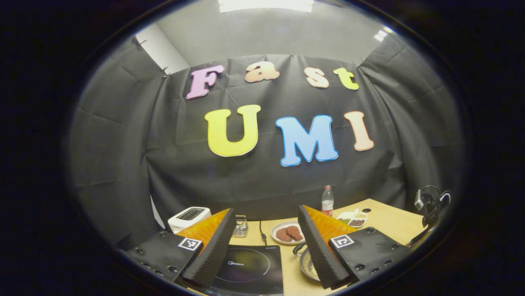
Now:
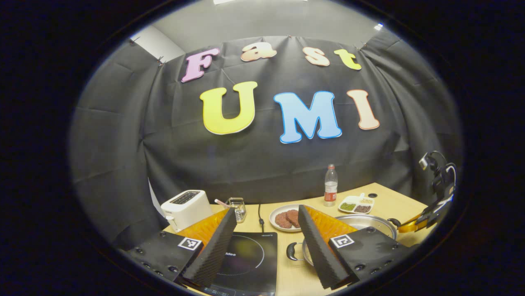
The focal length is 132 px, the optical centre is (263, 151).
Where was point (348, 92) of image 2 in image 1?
[345, 115]
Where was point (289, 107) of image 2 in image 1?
[290, 132]
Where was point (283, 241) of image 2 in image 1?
[285, 253]
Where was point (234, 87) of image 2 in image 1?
[238, 109]
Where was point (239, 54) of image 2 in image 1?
[243, 73]
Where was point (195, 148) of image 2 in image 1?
[199, 167]
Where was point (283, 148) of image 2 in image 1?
[283, 170]
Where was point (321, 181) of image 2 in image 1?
[318, 200]
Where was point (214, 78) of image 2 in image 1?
[219, 98]
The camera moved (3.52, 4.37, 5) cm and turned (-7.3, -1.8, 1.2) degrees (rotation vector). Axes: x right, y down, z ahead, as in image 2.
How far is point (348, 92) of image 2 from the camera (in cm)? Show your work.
Same point in image 1: (345, 115)
Lens distortion: too large to triangulate
Depth ≈ 66.2 cm
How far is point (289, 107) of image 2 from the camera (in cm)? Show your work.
Same point in image 1: (290, 132)
Lens distortion: too large to triangulate
Depth ≈ 67.9 cm
